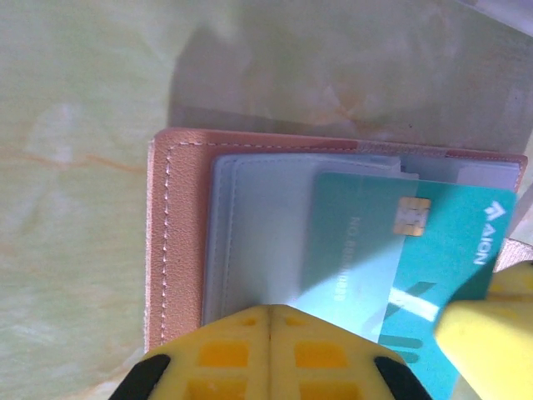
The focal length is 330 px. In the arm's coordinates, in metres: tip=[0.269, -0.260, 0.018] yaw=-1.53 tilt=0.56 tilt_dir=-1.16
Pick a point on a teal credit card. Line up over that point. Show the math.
Teal credit card: pixel (398, 247)
Spot straight below the gripper: (270, 302)
Gap right in the picture ≈ 0.035 m
Gap up in the picture ≈ 0.016 m
Picture right, in the arm's axes = (cos(yaw), sin(yaw)) = (cos(-1.53), sin(-1.53)) = (0.041, -0.999)
Picture up, in the arm's axes = (-sin(yaw), cos(yaw)) = (0.999, 0.041)
Move = gap right * picture right + gap up * picture up = 0.035 * (0.041, -0.999) + 0.016 * (0.999, 0.041) = (0.017, -0.034) m
New position = tip + move = (0.269, -0.260) + (0.017, -0.034) = (0.286, -0.294) m
Length of the move = sqrt(0.017^2 + (-0.034)^2) = 0.038 m
Already lined up (within 0.02 m)? 0.038 >= 0.02, so no
